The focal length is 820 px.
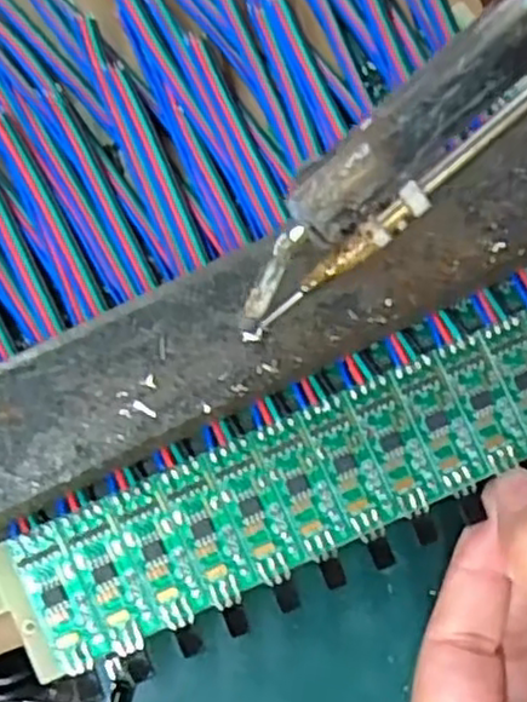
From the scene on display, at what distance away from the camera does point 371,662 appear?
209 millimetres

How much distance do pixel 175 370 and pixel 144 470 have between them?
0.026 metres

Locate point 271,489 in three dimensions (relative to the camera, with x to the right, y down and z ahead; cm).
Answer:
(0.2, 3.3, 18.9)

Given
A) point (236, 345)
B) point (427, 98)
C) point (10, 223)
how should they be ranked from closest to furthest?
point (427, 98)
point (236, 345)
point (10, 223)

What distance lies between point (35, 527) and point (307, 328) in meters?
0.076

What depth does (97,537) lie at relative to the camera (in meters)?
0.185

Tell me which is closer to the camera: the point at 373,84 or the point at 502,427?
the point at 502,427

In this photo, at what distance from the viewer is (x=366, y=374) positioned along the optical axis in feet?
0.642

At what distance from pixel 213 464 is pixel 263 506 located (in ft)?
0.050

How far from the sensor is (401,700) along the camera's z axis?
0.206 meters

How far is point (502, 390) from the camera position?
0.643 ft

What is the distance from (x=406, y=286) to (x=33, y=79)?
0.106 meters

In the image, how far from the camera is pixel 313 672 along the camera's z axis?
0.684 ft

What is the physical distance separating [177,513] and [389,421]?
5.4cm

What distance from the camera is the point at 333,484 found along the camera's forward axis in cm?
19.0

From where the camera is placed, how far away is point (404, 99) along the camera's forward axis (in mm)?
150

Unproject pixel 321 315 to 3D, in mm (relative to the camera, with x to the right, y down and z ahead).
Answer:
(13, -7, 183)

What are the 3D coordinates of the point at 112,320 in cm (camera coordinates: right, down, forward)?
(-3.3, -0.6, 18.2)

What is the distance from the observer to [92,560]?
0.183 metres

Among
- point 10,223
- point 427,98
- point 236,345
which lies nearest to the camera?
point 427,98

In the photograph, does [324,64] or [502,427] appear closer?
[502,427]

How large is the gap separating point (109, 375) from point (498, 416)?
0.299 feet
